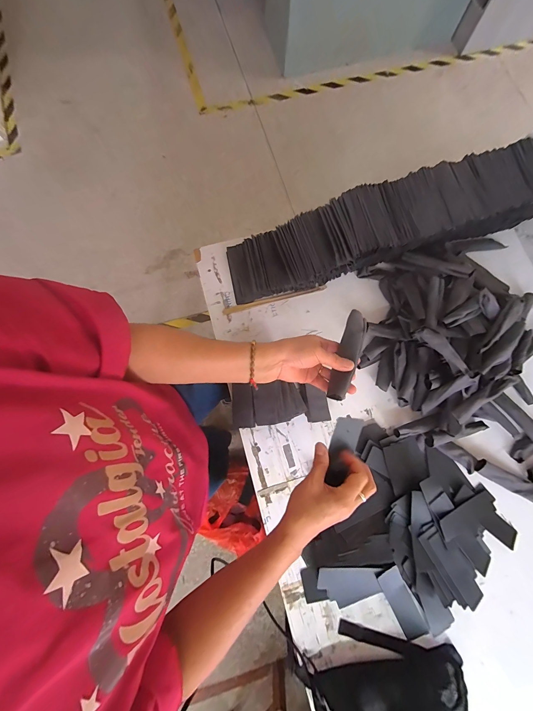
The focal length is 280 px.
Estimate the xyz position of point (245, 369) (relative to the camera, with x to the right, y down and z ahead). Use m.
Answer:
(-0.030, 0.019, 0.409)

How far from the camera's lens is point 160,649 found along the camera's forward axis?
29.8 cm

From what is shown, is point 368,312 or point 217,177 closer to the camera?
point 368,312

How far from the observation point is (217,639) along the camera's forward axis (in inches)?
13.55

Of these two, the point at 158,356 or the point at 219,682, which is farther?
the point at 219,682

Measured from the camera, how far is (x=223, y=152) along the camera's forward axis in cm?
181.7

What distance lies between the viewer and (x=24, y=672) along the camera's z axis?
6.80 inches

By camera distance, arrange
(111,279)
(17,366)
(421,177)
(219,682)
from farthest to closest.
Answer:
(111,279)
(219,682)
(421,177)
(17,366)

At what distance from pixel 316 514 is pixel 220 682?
1454 mm

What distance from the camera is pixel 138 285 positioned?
159.1cm

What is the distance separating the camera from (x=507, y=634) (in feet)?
2.828

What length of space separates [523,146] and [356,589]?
107.9 cm

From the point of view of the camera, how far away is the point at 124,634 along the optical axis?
240 millimetres

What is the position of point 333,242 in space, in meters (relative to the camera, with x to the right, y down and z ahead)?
(0.152, -0.256, 0.639)

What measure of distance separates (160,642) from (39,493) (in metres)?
0.224

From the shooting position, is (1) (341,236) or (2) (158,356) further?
(1) (341,236)

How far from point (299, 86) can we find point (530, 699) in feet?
9.799

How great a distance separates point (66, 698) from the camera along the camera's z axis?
19.5 centimetres

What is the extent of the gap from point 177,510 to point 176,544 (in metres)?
0.048

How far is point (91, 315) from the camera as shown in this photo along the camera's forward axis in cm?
30.7

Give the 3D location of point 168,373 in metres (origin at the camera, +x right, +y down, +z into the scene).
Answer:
(-0.138, 0.024, 0.402)

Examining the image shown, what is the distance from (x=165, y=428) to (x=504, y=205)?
2.811ft

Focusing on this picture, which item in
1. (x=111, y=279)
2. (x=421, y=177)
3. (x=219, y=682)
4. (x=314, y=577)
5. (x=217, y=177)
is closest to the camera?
(x=314, y=577)
